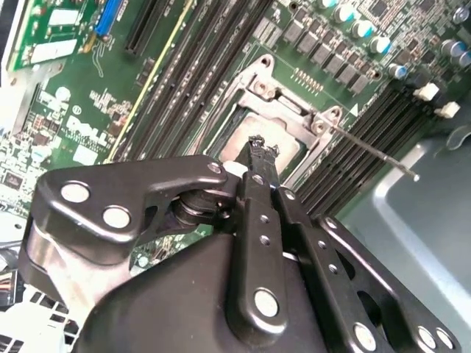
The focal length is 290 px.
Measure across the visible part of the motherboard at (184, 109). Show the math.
Physical size ≈ 25.9 cm
Opposite edges: (18, 109), (458, 109)
Size in the image = 458 - 18 = 440 px
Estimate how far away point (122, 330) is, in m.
0.05
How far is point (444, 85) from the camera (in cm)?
17.7
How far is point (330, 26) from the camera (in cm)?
16.4
